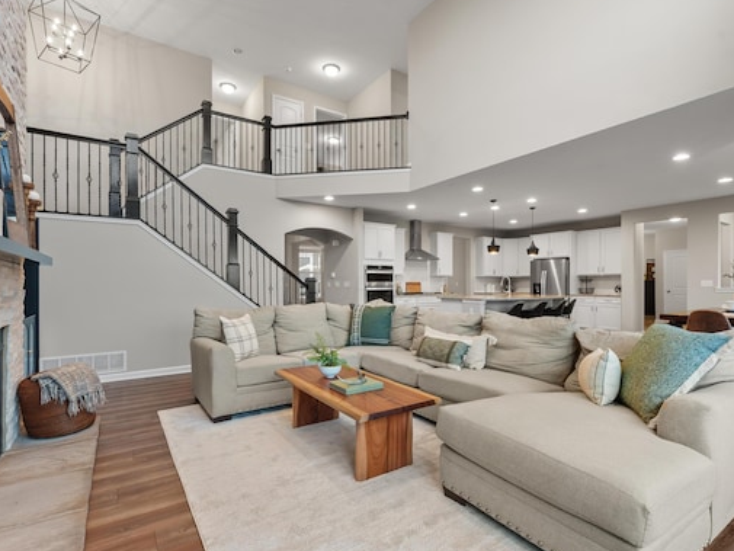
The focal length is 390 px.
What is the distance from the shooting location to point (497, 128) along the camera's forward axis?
4761 mm

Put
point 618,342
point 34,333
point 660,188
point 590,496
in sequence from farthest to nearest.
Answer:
point 660,188, point 34,333, point 618,342, point 590,496

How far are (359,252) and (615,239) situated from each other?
5.61 metres

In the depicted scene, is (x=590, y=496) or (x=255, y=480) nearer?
(x=590, y=496)

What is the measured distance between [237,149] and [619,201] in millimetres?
7330

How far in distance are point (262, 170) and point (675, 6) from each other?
5.63 metres

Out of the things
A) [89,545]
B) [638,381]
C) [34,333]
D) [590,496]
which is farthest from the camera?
[34,333]

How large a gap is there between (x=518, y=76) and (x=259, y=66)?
5384 millimetres

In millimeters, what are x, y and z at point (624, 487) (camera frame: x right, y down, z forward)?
(872, 721, 1309)

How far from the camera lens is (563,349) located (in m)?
2.84

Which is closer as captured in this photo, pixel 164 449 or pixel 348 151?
pixel 164 449

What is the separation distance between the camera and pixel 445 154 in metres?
5.53

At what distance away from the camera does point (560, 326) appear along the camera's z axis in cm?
290

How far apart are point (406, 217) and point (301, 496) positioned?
7.24 meters

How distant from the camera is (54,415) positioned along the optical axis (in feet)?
9.07

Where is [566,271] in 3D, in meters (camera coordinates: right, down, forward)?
(4.71, -0.09, 9.30)

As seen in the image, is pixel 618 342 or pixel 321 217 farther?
pixel 321 217

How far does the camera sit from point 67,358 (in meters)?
4.39

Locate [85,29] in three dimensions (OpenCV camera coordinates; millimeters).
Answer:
(-4541, -3940, 6415)

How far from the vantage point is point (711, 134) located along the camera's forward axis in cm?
392

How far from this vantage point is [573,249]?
930cm

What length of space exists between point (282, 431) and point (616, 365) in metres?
2.35

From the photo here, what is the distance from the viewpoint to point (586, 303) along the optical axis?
872cm
